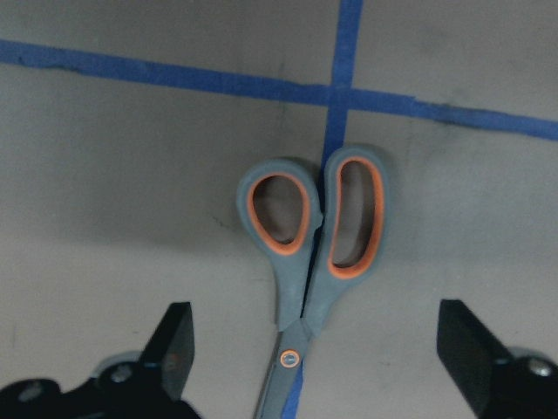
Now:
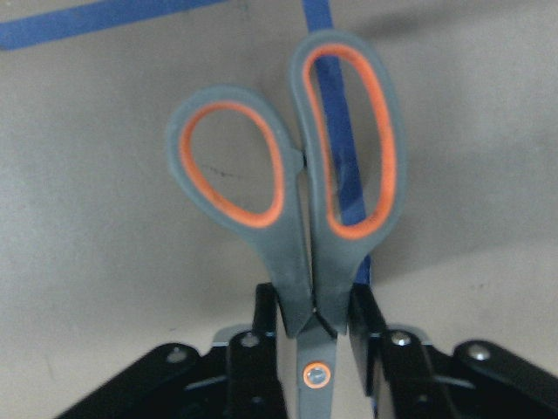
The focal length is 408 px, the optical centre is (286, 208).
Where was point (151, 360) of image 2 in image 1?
on the gripper
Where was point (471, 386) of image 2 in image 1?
on the gripper
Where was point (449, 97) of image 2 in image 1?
[424, 211]
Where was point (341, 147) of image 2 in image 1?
[346, 218]
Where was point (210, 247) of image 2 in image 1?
[239, 254]
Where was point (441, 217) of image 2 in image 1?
[393, 284]
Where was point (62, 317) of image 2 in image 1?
[122, 267]
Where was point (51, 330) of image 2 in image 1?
[111, 273]
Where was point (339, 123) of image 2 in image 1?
[350, 203]
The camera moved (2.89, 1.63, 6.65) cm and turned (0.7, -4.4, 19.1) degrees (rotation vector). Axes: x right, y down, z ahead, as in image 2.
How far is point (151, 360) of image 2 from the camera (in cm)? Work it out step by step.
Same point in image 1: it moves with the camera, so can't triangulate
Depth by eye ≈ 10.3 cm
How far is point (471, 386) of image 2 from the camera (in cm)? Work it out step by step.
Same point in image 1: it moves with the camera, so can't triangulate
Depth by eye ≈ 10.0 cm
